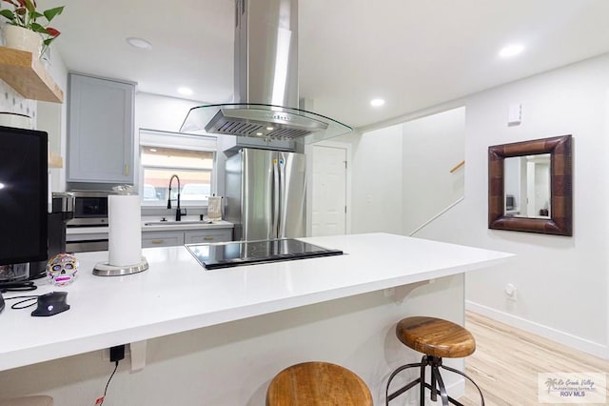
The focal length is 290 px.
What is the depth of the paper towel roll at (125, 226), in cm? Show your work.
Edges: (124, 195), (125, 265)
Physical size ≈ 26.7 cm
Size in pixels = √((125 - 124)² + (265 - 195)²) = 70 px
Distance = focal length × physical size / size in pixels = 290 × 26.7 / 70 = 110.6 cm
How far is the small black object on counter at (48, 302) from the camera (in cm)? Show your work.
Edges: (31, 313), (70, 306)
Physical size ≈ 10.1 cm
Size in pixels = √((70 - 31)² + (313 - 306)²) = 40 px
Distance = focal length × physical size / size in pixels = 290 × 10.1 / 40 = 73.2 cm
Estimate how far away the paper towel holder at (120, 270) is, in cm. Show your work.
Edges: (92, 272), (148, 264)
Physical size ≈ 21.7 cm
Size in pixels = √((148 - 92)² + (272 - 264)²) = 57 px
Distance = focal length × physical size / size in pixels = 290 × 21.7 / 57 = 110.4 cm
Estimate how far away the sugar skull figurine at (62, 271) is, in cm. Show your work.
Edges: (62, 253), (62, 285)
Physical size ≈ 10.5 cm
Size in pixels = 285 - 253 = 32 px
Distance = focal length × physical size / size in pixels = 290 × 10.5 / 32 = 95.2 cm
